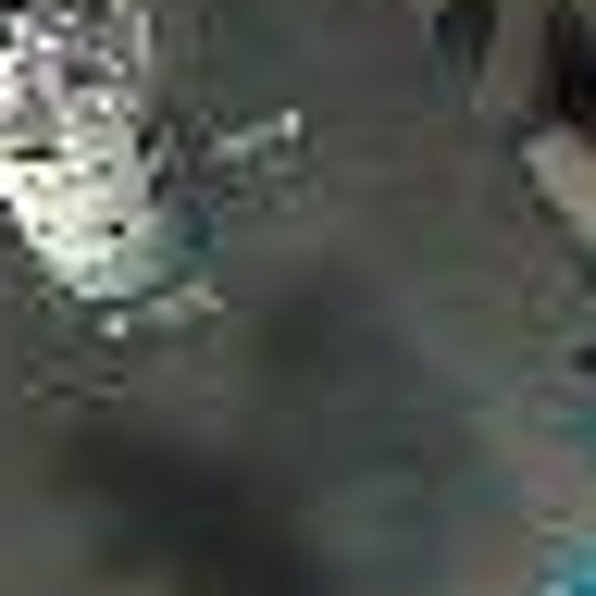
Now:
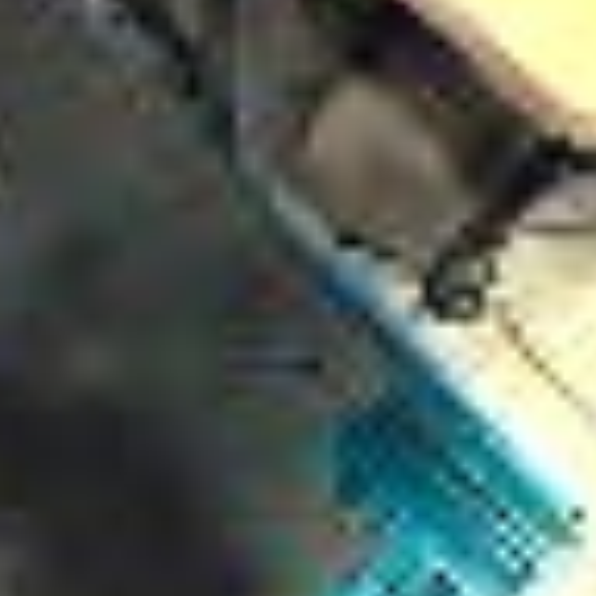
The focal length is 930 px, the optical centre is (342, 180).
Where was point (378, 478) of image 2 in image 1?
out of view
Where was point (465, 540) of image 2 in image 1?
out of view
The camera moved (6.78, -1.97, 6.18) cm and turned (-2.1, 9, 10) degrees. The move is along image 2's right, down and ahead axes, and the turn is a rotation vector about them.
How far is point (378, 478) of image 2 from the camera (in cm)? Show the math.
Same point in image 1: out of view, so can't triangulate
Depth ≈ 32.9 cm
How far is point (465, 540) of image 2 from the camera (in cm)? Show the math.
Same point in image 1: out of view, so can't triangulate
Depth ≈ 32.5 cm
